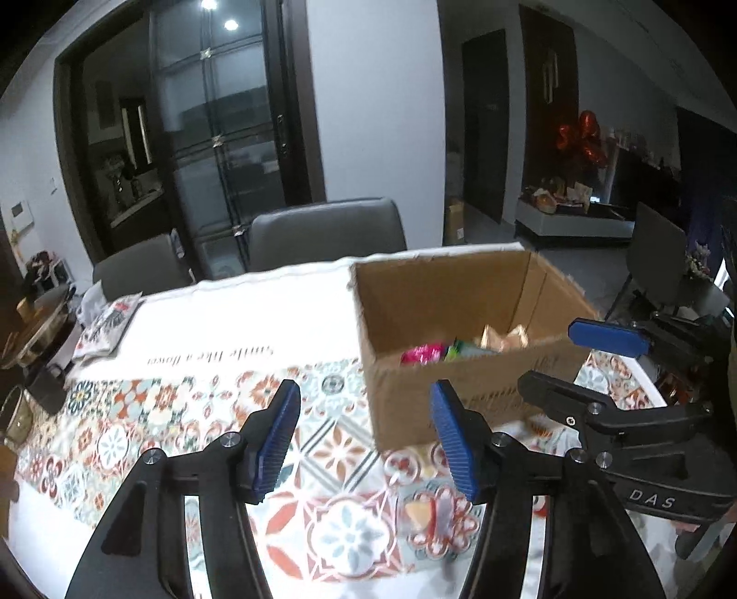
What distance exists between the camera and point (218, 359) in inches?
16.22

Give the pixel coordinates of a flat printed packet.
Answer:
[108, 322]

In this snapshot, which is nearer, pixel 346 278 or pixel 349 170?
pixel 346 278

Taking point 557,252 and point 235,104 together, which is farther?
point 557,252

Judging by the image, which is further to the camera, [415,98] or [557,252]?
[557,252]

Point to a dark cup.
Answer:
(44, 387)

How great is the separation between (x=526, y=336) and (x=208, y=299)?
1.982ft

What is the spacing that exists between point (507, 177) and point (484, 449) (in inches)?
114.06

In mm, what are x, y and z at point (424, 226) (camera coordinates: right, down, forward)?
(315, -457, 1425)

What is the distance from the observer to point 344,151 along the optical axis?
113.2 centimetres

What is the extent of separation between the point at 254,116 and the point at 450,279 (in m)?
1.298

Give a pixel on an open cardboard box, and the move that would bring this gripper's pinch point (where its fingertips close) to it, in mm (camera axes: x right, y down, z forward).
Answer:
(460, 317), offset (127, -29, 230)

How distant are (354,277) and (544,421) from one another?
0.952ft

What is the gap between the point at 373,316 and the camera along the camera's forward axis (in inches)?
13.48

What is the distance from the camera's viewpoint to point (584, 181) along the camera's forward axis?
192.8 centimetres

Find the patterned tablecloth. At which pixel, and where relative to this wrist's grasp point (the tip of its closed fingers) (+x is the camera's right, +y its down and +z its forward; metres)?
(184, 414), offset (-0.259, 0.110, 0.197)

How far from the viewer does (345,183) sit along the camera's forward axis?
1.229 m

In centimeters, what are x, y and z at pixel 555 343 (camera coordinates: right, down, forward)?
(15.7, 2.4, 19.5)

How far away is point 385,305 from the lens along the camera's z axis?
1.096 ft

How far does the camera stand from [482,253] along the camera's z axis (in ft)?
1.005

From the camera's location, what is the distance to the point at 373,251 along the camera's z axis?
65.7cm

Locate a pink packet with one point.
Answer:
(422, 355)
